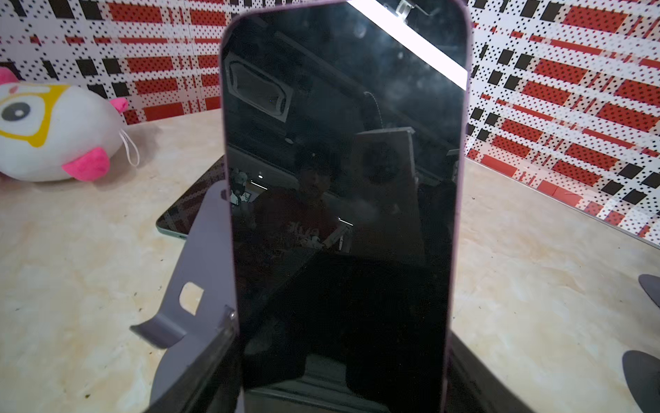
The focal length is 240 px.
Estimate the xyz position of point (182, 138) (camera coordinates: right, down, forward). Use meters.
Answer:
(-0.235, -0.102, 0.376)

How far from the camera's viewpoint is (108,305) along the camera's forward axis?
0.618 ft

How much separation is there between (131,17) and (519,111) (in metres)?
0.698

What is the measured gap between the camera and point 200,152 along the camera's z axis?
357mm

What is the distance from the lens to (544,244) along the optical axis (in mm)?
318

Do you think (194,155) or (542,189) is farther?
(542,189)

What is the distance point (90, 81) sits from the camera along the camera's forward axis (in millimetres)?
376

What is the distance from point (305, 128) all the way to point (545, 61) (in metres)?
0.549

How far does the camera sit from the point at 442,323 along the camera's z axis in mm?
68

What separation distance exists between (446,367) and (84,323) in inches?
9.63

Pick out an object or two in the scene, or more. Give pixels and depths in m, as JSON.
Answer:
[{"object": "phone", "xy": [343, 142], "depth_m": 0.064}]

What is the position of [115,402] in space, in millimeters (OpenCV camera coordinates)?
(-133, 113, 150)

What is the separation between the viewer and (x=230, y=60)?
66 mm

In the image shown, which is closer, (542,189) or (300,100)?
(300,100)

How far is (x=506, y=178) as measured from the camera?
17.27 inches

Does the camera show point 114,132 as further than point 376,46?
Yes

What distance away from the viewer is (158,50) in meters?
0.417

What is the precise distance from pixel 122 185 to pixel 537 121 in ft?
2.211
